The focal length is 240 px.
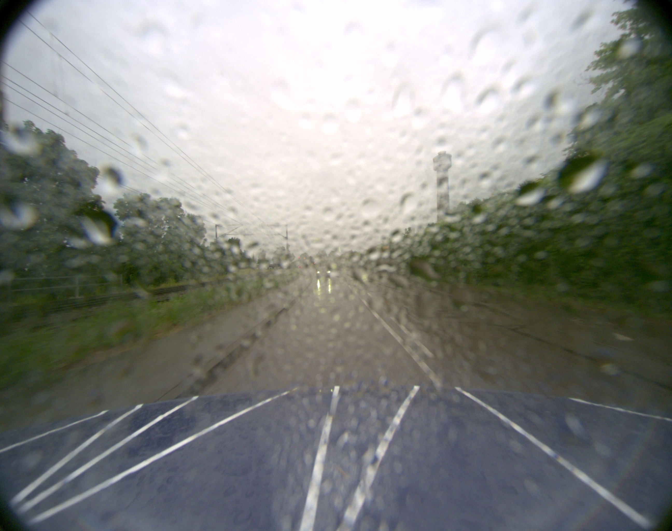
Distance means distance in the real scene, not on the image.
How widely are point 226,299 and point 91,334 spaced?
13.6 feet

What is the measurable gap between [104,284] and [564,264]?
76.2 ft

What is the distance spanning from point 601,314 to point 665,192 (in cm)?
292

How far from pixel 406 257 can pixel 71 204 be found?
23.3 m

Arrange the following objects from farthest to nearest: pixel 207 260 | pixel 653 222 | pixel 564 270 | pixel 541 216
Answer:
1. pixel 207 260
2. pixel 541 216
3. pixel 564 270
4. pixel 653 222

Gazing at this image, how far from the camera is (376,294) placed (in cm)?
1287

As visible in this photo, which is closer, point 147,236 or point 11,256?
point 11,256

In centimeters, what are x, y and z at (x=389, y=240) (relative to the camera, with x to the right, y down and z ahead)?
(670, -353, 3031)

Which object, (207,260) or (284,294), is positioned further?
(207,260)

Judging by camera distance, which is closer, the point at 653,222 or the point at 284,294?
the point at 653,222

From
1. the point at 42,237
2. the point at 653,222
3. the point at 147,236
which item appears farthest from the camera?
the point at 147,236

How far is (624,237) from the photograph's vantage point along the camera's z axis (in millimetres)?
5393

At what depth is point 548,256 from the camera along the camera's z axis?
7781 millimetres

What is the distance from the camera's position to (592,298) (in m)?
6.46

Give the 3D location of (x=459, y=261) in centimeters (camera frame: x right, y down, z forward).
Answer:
(672, -35, 1302)

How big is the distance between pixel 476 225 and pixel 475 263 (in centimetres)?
189

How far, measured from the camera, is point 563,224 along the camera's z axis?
679 centimetres

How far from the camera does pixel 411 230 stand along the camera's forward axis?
74.7 ft

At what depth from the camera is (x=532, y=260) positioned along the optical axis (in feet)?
27.2

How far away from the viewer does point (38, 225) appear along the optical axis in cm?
1277

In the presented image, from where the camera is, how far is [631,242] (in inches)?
208

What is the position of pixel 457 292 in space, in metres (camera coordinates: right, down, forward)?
(6.89, 1.36, 13.51)

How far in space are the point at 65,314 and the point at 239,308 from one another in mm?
5714
